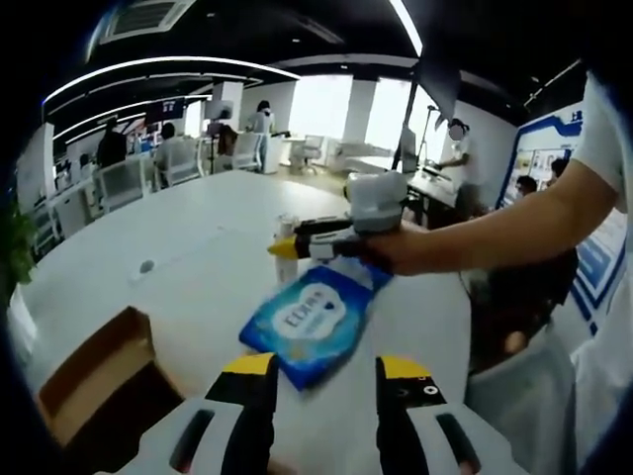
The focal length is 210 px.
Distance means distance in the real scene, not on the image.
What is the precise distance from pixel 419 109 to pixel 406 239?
433.0cm

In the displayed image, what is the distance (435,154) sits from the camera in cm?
313.6

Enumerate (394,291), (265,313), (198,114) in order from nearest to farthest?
(265,313), (394,291), (198,114)

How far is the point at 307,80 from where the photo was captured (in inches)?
148.24

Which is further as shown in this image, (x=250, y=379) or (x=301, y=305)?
(x=301, y=305)

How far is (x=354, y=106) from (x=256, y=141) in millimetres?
2650

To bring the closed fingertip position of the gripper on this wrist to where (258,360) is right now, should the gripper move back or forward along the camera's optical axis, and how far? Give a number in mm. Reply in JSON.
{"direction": "back", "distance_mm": 29}

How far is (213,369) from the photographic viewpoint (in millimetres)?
207

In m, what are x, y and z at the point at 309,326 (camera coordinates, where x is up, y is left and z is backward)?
(-0.084, 0.022, -0.248)

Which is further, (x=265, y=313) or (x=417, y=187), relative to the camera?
(x=417, y=187)

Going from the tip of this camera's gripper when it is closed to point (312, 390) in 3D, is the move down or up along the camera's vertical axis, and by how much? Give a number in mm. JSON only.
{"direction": "down", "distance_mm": 107}

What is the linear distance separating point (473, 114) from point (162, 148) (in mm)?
5126

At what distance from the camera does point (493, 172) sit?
288.3cm

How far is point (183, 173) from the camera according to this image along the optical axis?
6.273ft

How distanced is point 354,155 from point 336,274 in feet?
14.812

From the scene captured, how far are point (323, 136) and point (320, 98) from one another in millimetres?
1088

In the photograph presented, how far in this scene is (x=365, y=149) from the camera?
4.069 metres

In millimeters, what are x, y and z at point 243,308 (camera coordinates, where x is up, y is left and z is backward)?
(-78, 129, -300)

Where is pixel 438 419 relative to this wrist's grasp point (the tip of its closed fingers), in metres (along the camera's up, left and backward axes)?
(-0.004, -0.040, 0.078)

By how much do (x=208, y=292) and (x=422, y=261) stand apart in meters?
0.339

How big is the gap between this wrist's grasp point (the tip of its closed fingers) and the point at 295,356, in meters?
0.111

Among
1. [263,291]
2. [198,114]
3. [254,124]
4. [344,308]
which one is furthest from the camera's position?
[198,114]

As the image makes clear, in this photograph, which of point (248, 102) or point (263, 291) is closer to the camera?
point (263, 291)

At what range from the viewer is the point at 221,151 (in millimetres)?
2563

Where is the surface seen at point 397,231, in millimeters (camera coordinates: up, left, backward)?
(36, -94, -267)

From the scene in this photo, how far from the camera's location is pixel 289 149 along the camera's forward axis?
4154 millimetres

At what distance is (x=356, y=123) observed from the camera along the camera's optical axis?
154.94 inches
